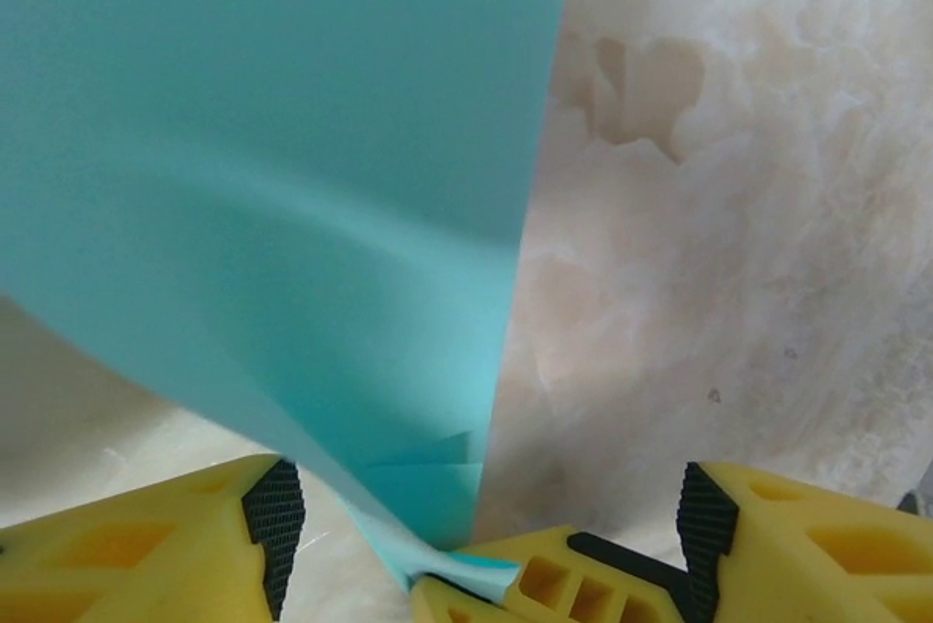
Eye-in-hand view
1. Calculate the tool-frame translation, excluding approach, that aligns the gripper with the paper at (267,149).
Move 3.4 centimeters to the left and 4.7 centimeters up.
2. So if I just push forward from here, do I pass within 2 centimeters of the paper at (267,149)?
no
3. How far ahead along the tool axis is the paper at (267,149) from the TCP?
About 2.1 centimeters along the axis.
